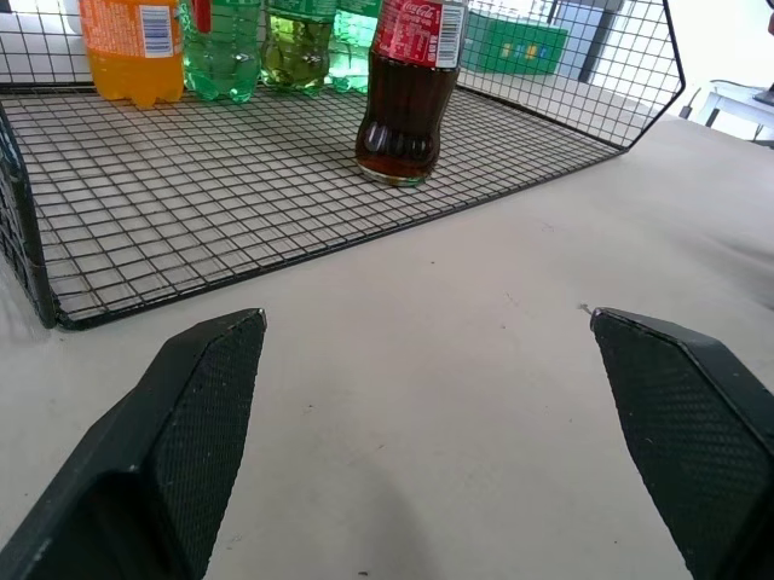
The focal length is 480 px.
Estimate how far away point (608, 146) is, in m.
0.48
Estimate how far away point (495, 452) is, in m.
0.15
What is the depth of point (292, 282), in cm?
20.3
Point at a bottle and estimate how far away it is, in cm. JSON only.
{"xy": [417, 41], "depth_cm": 26.4}
